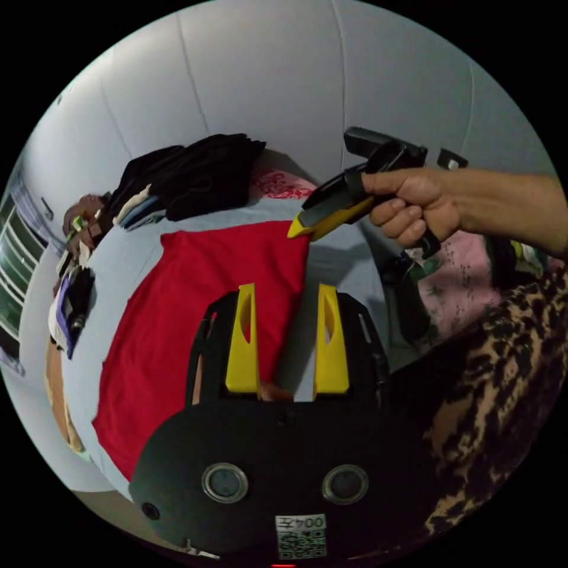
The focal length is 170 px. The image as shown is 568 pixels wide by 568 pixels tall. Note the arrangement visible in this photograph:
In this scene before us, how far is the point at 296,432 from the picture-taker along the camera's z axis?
0.04 meters

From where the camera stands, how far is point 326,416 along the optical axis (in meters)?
0.05

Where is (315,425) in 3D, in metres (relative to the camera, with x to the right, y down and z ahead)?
(0.009, 0.044, 0.043)

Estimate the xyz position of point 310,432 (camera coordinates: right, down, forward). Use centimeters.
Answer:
(0.8, 4.6, 4.2)

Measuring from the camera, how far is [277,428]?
0.141ft

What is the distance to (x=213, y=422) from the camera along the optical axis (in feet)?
0.14

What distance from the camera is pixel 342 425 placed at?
4.3cm

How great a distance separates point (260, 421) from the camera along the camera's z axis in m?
0.04

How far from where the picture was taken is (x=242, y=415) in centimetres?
4.6

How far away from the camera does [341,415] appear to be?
0.150 feet

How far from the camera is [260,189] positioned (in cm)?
45.7
